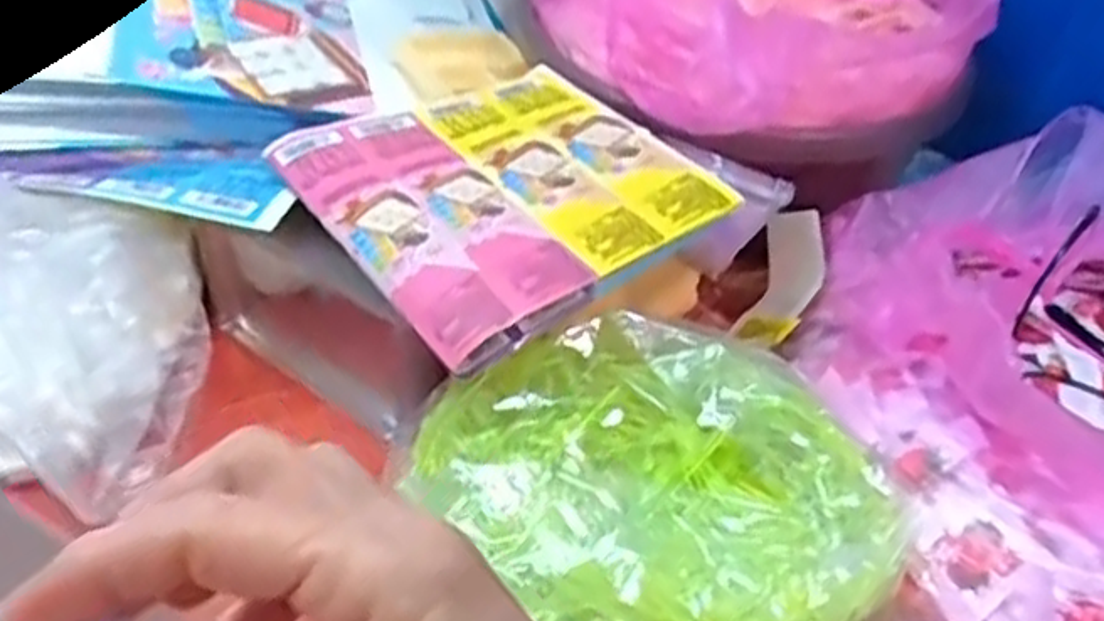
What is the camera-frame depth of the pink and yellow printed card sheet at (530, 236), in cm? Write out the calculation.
Edges: (268, 152), (738, 203)
Physical span across the view ≈ 23.0 cm
Span in pixels = √((738 − 268)² + (203 − 152)²) = 473 px
Focal length ≈ 1020 px
Depth = focal length × physical span ÷ span in pixels = 1020 × 23.0 ÷ 473 = 49.6 cm
